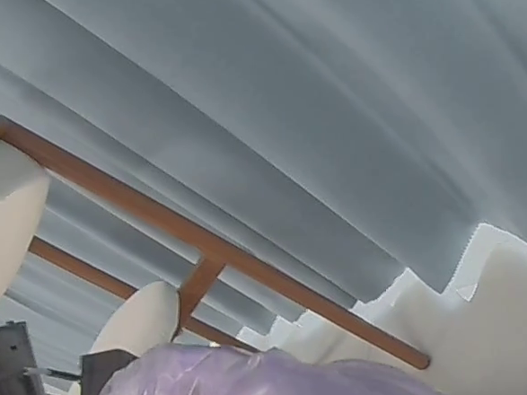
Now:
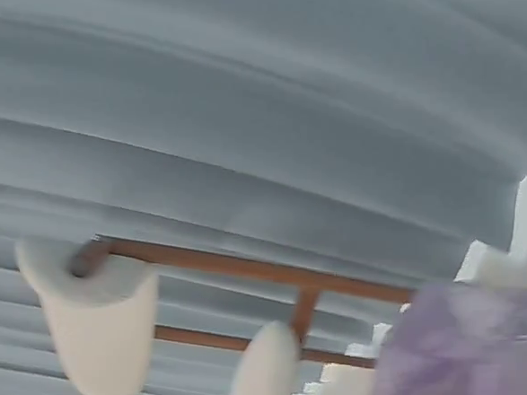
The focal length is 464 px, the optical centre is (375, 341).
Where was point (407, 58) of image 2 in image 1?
[417, 49]
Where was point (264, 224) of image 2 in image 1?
[191, 169]
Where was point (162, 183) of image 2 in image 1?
[98, 82]
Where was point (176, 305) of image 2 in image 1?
[70, 222]
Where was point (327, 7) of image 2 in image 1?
out of view
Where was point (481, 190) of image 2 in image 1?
[435, 219]
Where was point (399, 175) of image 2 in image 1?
[357, 172]
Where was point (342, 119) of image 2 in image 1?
[319, 88]
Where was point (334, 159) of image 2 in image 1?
[293, 127]
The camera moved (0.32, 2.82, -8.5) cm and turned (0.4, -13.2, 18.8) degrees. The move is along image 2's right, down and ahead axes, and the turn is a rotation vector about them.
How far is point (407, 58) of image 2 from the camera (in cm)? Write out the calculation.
In image 1: (417, 49)
Lens distortion: too large to triangulate
Estimated depth ≈ 52.5 cm
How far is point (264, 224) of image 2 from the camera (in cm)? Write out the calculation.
In image 1: (191, 169)
Lens distortion: too large to triangulate
Estimated depth ≈ 80.8 cm
